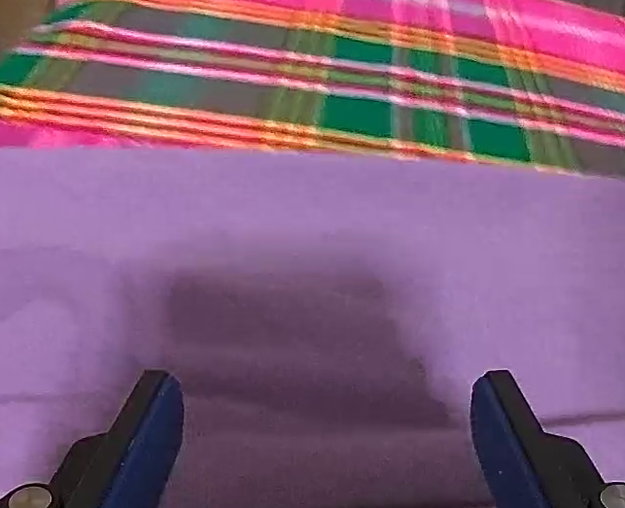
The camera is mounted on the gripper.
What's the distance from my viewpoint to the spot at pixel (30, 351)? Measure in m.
0.180
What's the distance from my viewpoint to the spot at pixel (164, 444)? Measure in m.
0.103
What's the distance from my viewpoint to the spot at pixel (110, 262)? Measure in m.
0.211
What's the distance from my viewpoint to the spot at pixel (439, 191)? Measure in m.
0.261
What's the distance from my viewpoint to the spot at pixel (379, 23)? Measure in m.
0.394
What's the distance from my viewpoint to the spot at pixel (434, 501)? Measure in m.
0.155
